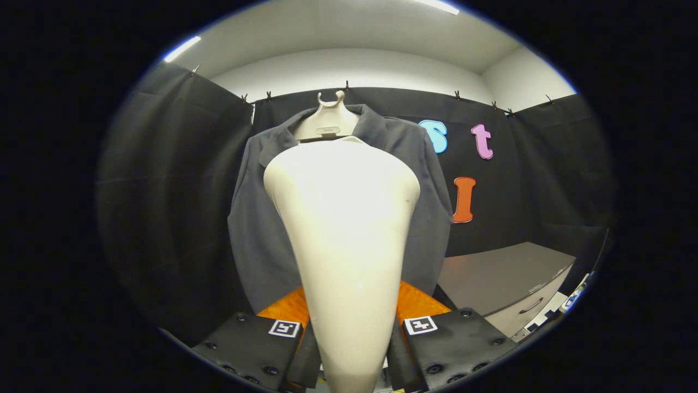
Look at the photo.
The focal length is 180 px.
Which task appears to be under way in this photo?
Steaming a hanging jacket
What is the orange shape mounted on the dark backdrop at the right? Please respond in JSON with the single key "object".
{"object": "letter I"}
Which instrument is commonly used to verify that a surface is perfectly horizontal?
A spirit level
What is the distance between the camera and the dark grey jacket @ (256,218) in inches?
11.8
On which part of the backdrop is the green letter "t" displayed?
The letter "t" is pink rather than green, and it is displayed on the right part of the backdrop.
